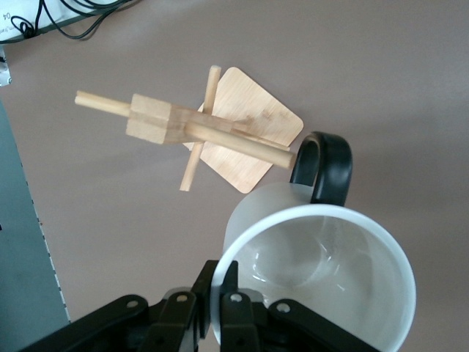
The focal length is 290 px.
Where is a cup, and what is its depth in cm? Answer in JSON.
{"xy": [303, 248], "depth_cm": 20.3}
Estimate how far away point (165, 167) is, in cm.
52.9
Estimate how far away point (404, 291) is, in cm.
13.8
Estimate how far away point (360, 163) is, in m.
0.469
